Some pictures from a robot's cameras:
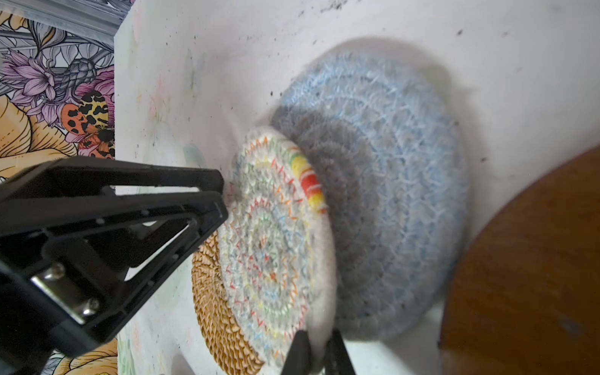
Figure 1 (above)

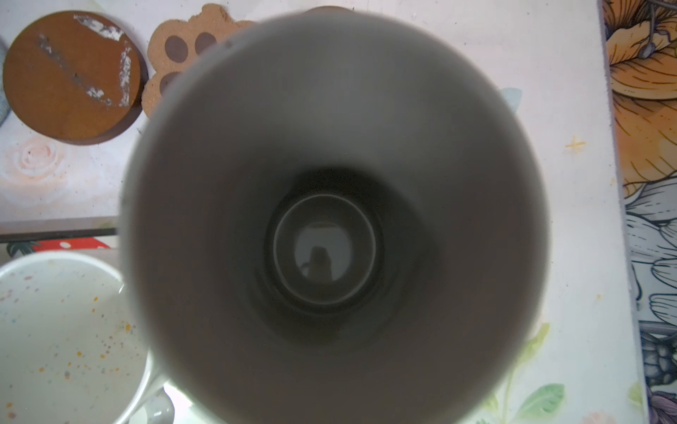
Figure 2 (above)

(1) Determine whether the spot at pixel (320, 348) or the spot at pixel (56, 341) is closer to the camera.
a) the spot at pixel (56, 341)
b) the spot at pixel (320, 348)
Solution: b)
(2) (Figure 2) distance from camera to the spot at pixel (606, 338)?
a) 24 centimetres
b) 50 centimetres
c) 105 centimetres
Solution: a)
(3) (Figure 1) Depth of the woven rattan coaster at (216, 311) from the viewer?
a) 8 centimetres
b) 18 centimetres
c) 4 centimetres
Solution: b)
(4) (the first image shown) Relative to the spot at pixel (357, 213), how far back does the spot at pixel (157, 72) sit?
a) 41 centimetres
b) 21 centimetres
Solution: b)
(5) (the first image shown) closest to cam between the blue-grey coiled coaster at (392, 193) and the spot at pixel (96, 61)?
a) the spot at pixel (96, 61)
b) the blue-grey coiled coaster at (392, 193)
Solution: b)
